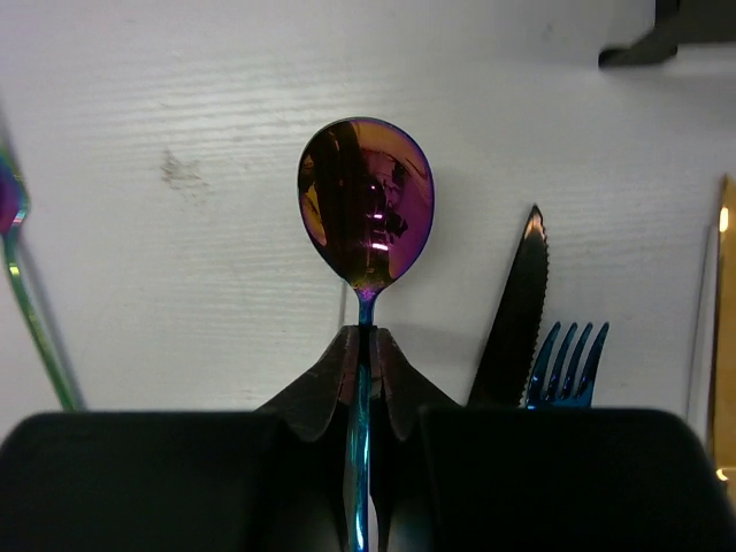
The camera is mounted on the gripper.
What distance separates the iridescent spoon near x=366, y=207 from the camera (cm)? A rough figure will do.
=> 13cm
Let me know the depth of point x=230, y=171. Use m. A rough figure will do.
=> 0.17m
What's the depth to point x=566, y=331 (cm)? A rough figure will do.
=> 17cm
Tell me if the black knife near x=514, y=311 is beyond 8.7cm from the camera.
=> yes
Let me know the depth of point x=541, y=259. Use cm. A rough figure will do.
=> 16cm
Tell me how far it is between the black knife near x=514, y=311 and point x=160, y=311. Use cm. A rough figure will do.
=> 14cm
